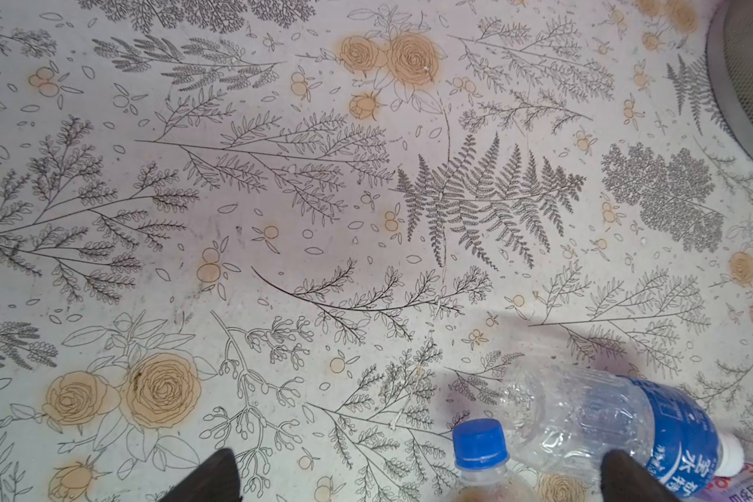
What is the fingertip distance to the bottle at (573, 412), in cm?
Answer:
Measured from the fingertips, the bottle at (573, 412) is 14.9 centimeters away.
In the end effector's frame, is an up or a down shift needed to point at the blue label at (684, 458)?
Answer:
To aim directly at the blue label at (684, 458), the end effector must shift, in its own frame, down.
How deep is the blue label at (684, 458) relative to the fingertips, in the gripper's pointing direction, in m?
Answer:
The approach depth from the fingertips to the blue label at (684, 458) is about 0.077 meters.
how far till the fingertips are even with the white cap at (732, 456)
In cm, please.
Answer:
Depth-wise, along the approach, the white cap at (732, 456) lies in front of the fingers by 9.6 centimeters.
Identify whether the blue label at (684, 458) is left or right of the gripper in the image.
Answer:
The blue label at (684, 458) is positioned to the gripper's right.
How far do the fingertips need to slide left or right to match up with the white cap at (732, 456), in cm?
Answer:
Lining my fingers up with the white cap at (732, 456) takes a sideways move of 19.8 centimeters to the right.
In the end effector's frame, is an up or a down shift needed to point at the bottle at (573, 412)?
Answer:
In the gripper's frame, the vertical direction toward the bottle at (573, 412) is down.
